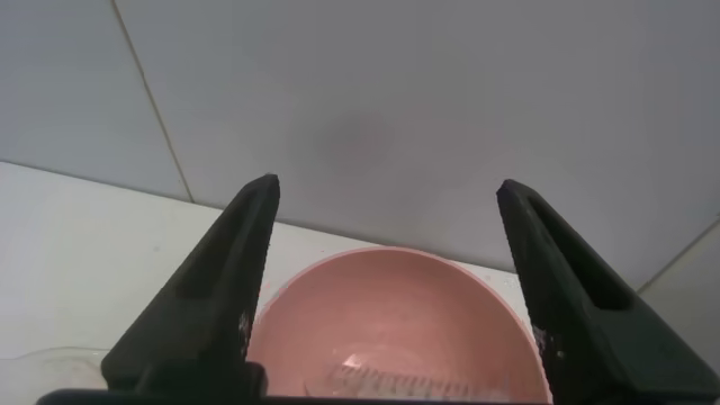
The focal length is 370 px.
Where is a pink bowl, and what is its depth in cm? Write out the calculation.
Pixel: (386, 308)
Edge pixels: (398, 372), (401, 248)
Size in pixels = sqrt((401 - 398)^2 + (372 - 248)^2) = 124 px
Real size ≈ 7.8 cm
Depth = focal length * real size / size in pixels = 370 * 7.8 / 124 = 23.3 cm
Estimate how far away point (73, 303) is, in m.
0.271
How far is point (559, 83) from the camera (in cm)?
19.7
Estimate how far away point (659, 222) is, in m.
0.244
